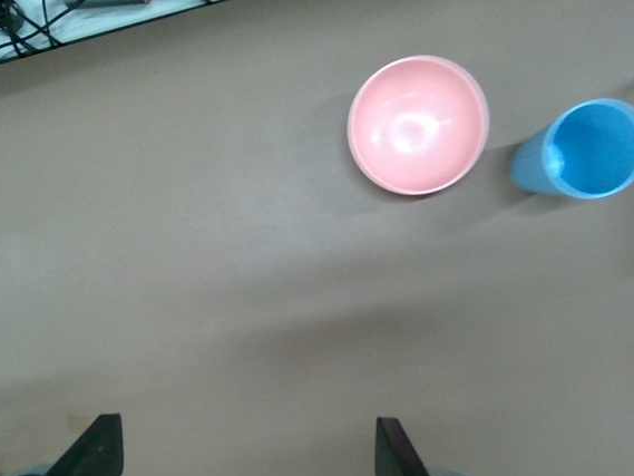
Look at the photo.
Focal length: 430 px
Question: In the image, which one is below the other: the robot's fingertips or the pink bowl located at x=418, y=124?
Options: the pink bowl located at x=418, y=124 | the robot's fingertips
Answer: the robot's fingertips

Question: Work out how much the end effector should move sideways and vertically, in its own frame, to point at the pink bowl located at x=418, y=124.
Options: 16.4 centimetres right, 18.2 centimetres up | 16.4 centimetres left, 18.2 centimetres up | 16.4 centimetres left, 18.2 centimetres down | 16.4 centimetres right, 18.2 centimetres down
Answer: 16.4 centimetres right, 18.2 centimetres up

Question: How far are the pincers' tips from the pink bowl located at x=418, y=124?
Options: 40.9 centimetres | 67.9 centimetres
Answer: 40.9 centimetres

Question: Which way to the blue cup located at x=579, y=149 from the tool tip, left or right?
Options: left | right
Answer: right

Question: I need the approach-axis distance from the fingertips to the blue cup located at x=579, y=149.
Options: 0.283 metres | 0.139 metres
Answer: 0.283 metres

